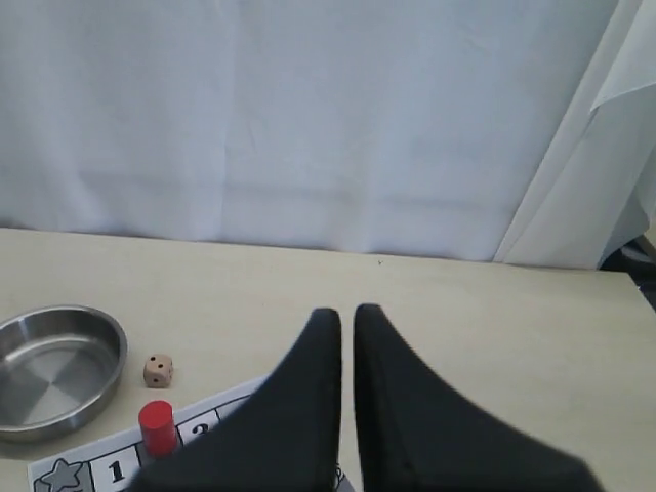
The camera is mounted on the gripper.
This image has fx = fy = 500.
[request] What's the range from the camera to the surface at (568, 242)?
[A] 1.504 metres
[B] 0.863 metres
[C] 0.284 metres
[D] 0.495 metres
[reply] [B]
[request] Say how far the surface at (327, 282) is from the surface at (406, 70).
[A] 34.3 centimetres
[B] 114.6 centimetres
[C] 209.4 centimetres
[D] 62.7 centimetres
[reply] [A]
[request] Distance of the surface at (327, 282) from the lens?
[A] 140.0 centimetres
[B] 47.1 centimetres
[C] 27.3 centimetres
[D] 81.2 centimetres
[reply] [D]
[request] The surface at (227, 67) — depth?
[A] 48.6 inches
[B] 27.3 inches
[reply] [B]
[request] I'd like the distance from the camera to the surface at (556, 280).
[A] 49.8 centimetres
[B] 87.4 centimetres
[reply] [B]
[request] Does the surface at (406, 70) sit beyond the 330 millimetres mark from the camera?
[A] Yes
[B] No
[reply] [A]
